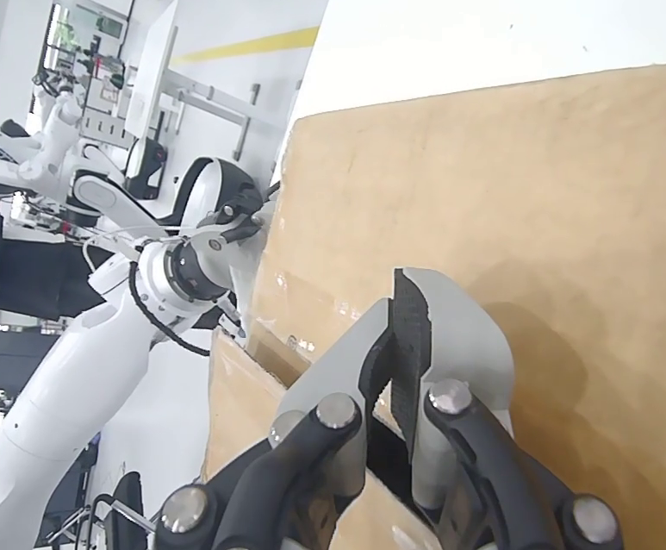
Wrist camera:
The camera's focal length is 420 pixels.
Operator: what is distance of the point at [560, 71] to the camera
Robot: 27.8 cm
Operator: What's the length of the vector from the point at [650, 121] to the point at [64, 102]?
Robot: 208.1 cm
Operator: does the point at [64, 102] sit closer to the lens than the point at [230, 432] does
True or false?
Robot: false
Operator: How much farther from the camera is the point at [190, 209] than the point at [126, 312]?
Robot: 179.2 cm
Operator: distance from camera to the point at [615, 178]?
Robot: 8.3 cm
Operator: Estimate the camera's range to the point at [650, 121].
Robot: 7.7 cm
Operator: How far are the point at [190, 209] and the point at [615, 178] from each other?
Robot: 227.8 cm
